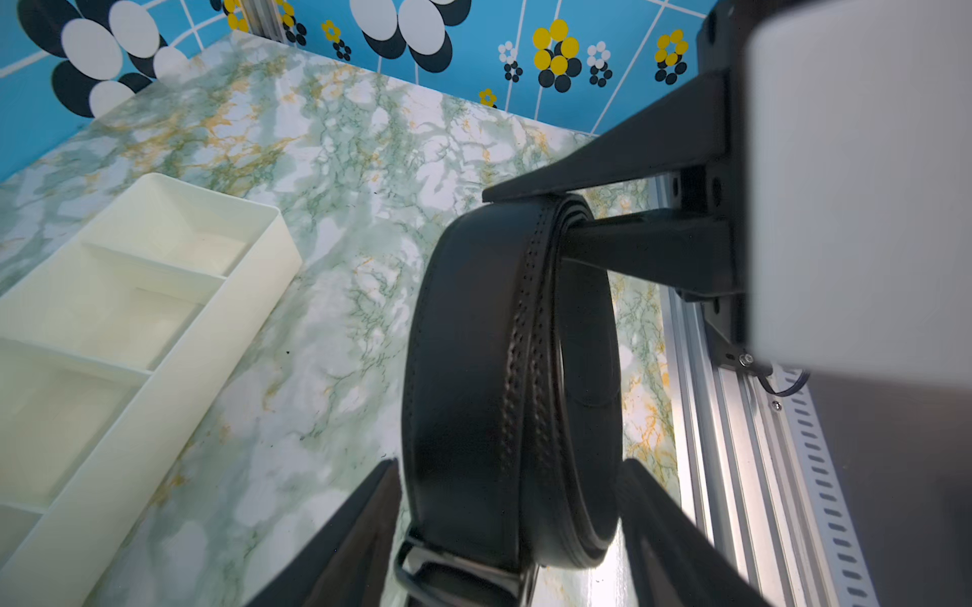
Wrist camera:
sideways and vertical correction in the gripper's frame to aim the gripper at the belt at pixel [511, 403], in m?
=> right by 0.003 m and up by 0.020 m
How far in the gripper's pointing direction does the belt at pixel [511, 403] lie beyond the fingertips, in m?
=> 0.007 m
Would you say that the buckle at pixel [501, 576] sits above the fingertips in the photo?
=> no
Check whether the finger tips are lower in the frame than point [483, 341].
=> yes
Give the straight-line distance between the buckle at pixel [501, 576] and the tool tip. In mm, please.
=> 31 mm
